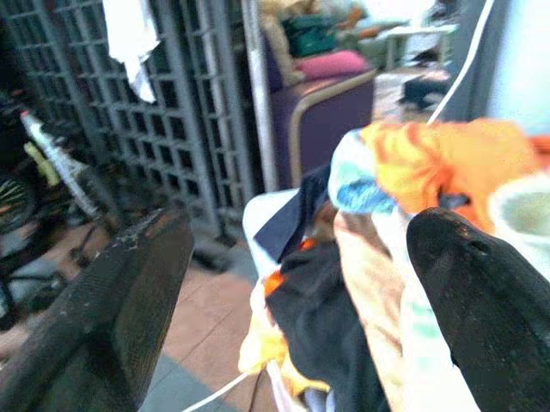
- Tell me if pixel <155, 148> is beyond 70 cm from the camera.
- yes
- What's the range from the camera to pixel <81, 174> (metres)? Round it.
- 1.32 m
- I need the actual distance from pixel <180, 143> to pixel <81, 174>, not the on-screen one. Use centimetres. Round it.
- 41 cm
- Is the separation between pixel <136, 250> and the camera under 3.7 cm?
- no
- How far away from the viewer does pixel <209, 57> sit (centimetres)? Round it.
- 102 cm
